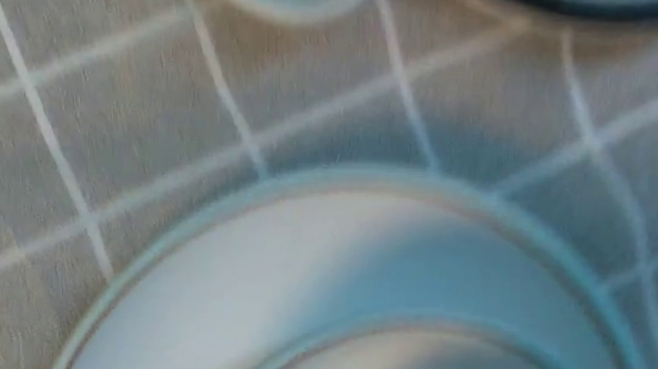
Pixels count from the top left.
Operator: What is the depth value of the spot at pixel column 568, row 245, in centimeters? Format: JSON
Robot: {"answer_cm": 32.1}
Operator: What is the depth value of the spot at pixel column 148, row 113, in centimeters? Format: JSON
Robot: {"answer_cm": 27.8}
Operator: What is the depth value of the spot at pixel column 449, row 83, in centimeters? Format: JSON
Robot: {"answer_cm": 30.7}
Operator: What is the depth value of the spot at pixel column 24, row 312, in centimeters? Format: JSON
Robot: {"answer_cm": 26.7}
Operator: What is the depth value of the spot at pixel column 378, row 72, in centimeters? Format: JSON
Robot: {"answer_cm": 30.0}
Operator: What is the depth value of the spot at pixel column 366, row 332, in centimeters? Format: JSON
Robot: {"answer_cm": 24.8}
